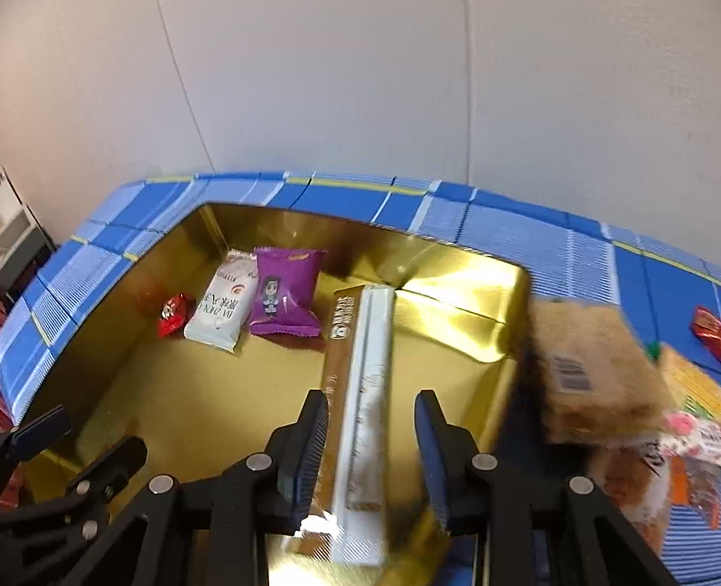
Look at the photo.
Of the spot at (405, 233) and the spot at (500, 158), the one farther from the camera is the spot at (500, 158).
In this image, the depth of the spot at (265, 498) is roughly 66 mm.
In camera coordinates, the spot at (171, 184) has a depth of 457 mm.
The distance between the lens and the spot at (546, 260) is 230 mm.
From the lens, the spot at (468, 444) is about 83 mm away.
